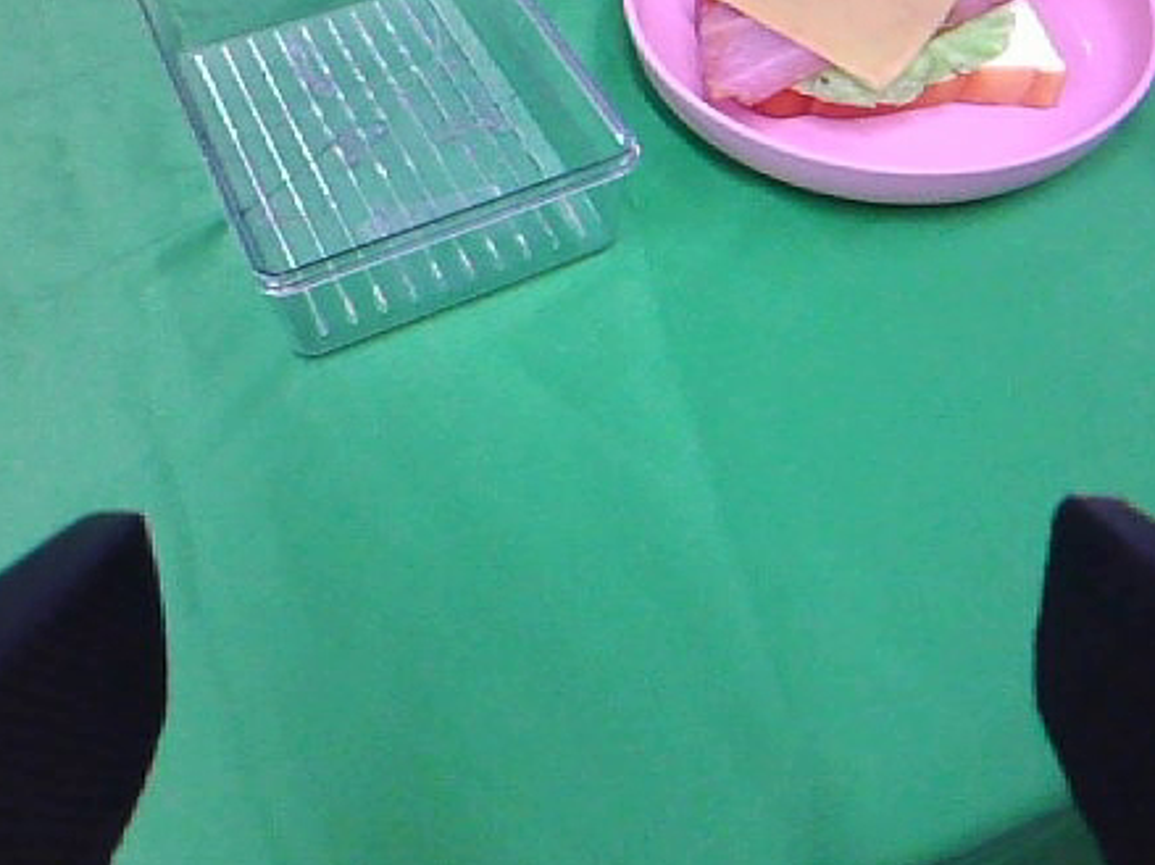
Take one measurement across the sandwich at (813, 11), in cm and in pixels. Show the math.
True size ≈ 13.5 cm
Edge pixels: (695, 15), (1029, 5)
Size in pixels = √((1029 − 695)² + (15 − 5)²) = 334 px
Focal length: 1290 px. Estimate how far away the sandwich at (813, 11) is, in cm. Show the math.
Depth = focal length × true size ÷ size in pixels = 1290 × 13.5 ÷ 334 = 52.1 cm
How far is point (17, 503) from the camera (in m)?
0.403
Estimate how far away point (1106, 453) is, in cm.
41.8
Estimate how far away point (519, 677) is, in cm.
36.8
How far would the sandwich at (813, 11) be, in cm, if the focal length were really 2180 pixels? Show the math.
Depth = focal length × true size ÷ size in pixels = 2180 × 13.5 ÷ 334 = 88.1 cm
